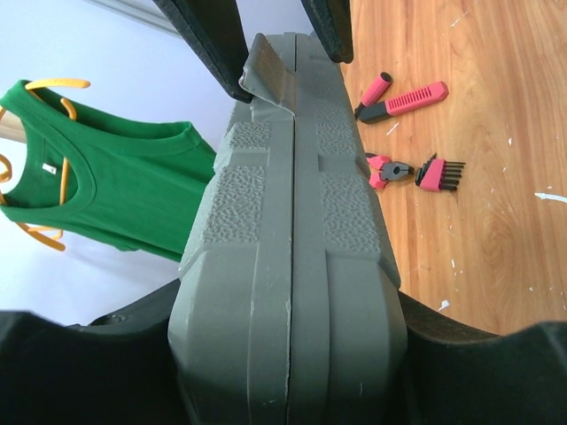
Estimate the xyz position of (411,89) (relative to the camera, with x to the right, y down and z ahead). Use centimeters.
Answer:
(16.4, -16.8, 45.9)

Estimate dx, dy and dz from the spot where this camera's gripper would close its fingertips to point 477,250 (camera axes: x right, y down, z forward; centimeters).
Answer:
(17.6, 1.3, 17.0)

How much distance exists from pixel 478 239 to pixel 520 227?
0.040 metres

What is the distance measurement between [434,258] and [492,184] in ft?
0.309

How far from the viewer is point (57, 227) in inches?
22.13

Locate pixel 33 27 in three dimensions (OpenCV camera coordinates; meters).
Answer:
(-0.548, -0.405, 0.734)

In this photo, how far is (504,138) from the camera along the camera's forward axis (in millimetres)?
318

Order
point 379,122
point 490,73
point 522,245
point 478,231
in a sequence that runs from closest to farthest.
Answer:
1. point 522,245
2. point 478,231
3. point 490,73
4. point 379,122

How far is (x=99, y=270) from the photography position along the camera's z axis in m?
0.656

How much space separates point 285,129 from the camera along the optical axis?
0.102 metres

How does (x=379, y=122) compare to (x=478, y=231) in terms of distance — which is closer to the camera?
(x=478, y=231)

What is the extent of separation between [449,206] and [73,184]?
0.499m

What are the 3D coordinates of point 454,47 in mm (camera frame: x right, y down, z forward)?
(195, -199, 404)

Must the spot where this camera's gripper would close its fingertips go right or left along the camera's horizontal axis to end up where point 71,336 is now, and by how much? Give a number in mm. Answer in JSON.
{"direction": "left", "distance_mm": 20}

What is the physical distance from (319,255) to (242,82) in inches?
2.52

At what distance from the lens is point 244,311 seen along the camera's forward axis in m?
0.060

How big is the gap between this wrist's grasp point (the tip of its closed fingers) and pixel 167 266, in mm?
620

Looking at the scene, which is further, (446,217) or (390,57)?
(390,57)

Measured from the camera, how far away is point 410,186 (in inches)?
16.65

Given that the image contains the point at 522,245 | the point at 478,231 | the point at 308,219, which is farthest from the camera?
the point at 478,231

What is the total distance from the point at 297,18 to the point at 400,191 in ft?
1.980

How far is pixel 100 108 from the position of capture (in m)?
0.746

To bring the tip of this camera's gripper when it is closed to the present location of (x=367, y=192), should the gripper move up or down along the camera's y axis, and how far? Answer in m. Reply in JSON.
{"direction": "up", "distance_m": 0.024}

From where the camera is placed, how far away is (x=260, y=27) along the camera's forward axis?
2.813ft

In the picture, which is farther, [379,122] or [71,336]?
[379,122]

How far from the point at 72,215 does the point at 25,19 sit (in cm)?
51.3

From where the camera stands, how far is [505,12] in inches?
13.68
